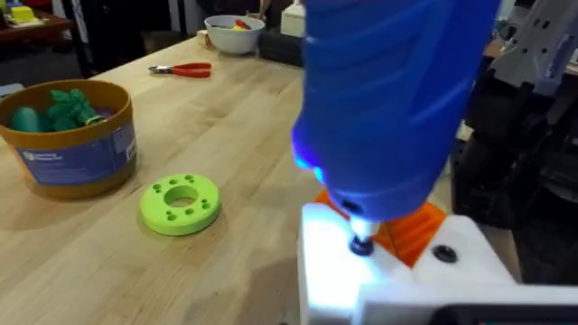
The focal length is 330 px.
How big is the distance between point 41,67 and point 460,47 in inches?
141.34

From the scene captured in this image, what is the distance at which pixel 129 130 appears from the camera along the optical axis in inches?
15.47

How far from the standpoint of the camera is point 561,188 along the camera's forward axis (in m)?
1.471

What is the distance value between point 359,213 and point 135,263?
0.281 metres

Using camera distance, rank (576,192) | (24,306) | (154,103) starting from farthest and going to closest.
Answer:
1. (576,192)
2. (154,103)
3. (24,306)

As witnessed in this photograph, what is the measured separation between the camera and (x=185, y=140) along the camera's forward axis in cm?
51.3

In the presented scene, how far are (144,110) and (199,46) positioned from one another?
1.248 ft

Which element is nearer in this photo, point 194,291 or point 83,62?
point 194,291

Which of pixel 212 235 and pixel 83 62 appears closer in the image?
pixel 212 235

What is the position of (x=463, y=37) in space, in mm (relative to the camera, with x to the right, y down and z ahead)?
(47, -34, 87)

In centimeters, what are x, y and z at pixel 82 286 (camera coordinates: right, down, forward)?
(-18.7, 11.1, 30.2)

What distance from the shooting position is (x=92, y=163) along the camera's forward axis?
14.34 inches

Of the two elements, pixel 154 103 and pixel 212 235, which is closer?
pixel 212 235

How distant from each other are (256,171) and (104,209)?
192 mm

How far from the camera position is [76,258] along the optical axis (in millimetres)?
325

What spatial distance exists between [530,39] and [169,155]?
1.536 feet

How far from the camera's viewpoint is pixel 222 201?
40.8 centimetres

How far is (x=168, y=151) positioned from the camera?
486 mm

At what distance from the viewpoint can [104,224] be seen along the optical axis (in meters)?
0.363

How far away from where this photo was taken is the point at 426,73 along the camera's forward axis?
8.8cm

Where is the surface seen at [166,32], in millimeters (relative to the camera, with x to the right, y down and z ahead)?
(-915, -1016, 2514)

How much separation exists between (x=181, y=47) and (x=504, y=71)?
0.748m

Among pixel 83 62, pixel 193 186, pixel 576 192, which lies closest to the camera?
pixel 193 186
